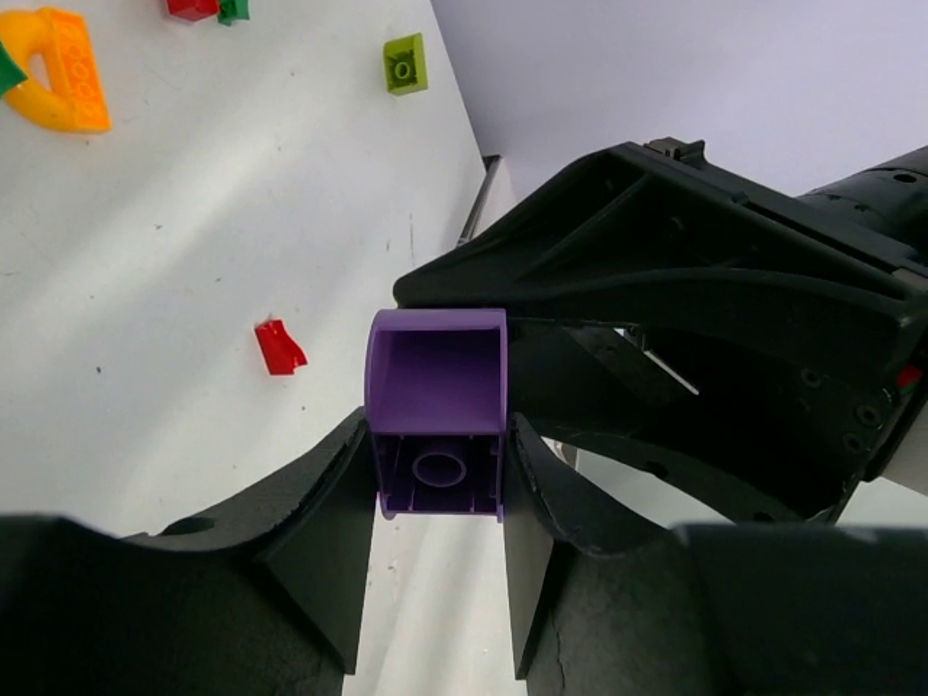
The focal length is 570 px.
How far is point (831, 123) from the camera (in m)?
0.62
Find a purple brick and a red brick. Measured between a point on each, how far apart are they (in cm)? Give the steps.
Purple brick: at (435, 413), depth ≈ 13.0 cm
Red brick: at (277, 345), depth ≈ 35.1 cm
Difference across the image ≈ 11.0 cm
Depth difference = 35.1 − 13.0 = 22.1 cm
Straight-line distance = √(difference across the image² + depth difference²) = √(11.0² + 22.1²) = 24.7 cm
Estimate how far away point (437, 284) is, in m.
0.16
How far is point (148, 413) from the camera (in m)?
0.28
